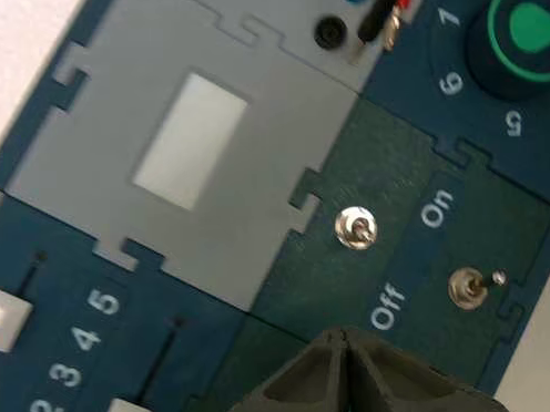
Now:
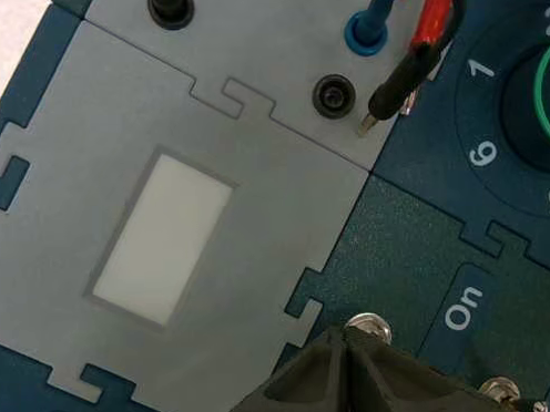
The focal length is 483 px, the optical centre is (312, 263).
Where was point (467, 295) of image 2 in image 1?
[439, 197]
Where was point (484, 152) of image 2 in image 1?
[451, 82]
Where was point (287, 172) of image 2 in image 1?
[292, 91]
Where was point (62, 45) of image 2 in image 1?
out of view
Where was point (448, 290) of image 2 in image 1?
[423, 193]
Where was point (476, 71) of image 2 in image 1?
[445, 19]
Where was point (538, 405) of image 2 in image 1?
[496, 275]
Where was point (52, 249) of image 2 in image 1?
[102, 144]
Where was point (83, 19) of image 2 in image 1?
out of view
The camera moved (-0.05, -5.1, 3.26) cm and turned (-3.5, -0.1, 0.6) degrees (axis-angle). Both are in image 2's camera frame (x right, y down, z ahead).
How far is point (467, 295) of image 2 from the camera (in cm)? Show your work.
Same point in image 1: (439, 197)
Lens distortion: small
Without the rotation = (439, 197) rotated by (3.5, 0.1, -0.6) degrees = (440, 165)
Shift in y = 165 - 295 = -130 px
Pixels from centre = 165 - 263 = -98 px
Depth = (focal length * move down - pixels from centre * move ahead) / shift = (483 * (-5.1) - (-98) * 3.26) / (-130) = (-2463.3 - (-319.48)) / (-130) = -2143.82 / (-130) = 16.5 cm
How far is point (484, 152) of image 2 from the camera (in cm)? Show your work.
Same point in image 1: (451, 82)
Lens distortion: small
Without the rotation = (451, 82) rotated by (3.5, 0.1, -0.6) degrees = (453, 46)
Shift in y = 46 - 152 = -106 px
Pixels from centre = 46 - 263 = -217 px
Depth = (focal length * move down - pixels from centre * move ahead) / shift = (483 * (-5.1) - (-217) * 3.26) / (-106) = (-2463.3 - (-707.42)) / (-106) = -1755.88 / (-106) = 16.6 cm
